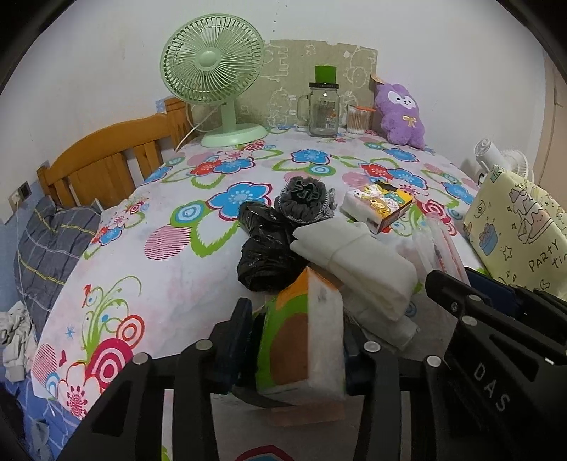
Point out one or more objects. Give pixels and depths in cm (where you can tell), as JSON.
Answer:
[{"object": "grey drawstring pouch", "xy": [303, 200], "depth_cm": 17.2}, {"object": "wooden headboard", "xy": [106, 160]}, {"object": "black plastic bag", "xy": [265, 248], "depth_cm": 15.6}]

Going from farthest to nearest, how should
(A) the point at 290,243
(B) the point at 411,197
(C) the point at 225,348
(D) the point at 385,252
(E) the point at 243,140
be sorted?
(E) the point at 243,140 → (B) the point at 411,197 → (A) the point at 290,243 → (D) the point at 385,252 → (C) the point at 225,348

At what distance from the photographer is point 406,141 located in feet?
1.521

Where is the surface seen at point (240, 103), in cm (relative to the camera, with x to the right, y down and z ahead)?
(-13.4, -42.9, 53.4)

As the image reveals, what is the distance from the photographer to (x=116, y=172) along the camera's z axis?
1.970ft

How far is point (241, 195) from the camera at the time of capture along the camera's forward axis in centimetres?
27.2

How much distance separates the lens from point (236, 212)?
0.801 ft

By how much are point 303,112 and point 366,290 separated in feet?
1.982

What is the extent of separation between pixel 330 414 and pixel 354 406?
0.78 inches

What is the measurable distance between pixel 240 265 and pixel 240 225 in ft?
0.249

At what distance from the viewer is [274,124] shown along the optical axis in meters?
0.585

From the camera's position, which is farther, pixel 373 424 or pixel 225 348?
pixel 225 348

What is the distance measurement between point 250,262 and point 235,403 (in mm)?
97

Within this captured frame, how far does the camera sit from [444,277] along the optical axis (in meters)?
0.103

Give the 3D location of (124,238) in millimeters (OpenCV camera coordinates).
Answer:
(-203, -13, 220)

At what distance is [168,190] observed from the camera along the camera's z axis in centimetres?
29.9

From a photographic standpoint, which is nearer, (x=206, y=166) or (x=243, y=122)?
(x=206, y=166)

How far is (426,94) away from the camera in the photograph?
0.475 meters
